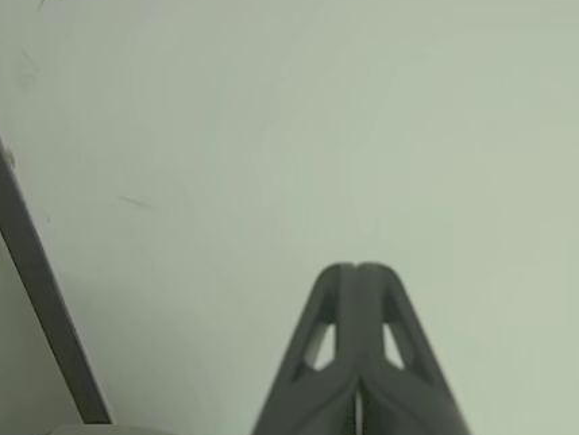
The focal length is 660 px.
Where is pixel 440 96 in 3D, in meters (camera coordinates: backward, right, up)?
(-0.461, 0.108, 0.087)

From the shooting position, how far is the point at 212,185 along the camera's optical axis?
21.60 inches

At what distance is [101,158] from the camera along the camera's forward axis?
566 mm

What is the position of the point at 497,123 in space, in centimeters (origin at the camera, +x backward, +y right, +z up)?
(-45.8, 14.9, 6.8)

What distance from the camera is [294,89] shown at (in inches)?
19.12

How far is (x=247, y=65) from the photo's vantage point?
48.6 cm

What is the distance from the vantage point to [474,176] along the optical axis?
485 millimetres

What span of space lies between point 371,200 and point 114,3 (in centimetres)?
24.0

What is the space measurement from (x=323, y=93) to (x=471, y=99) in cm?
10.7

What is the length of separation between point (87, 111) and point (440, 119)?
0.925 ft

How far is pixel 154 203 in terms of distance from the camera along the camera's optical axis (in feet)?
1.888

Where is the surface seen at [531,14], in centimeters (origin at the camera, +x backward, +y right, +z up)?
(-41.7, 15.9, 13.4)

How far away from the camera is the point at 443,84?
457mm

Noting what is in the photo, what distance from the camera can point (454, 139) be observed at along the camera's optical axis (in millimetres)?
475

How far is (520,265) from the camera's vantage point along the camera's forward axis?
1.673 ft

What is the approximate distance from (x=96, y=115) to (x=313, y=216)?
192mm
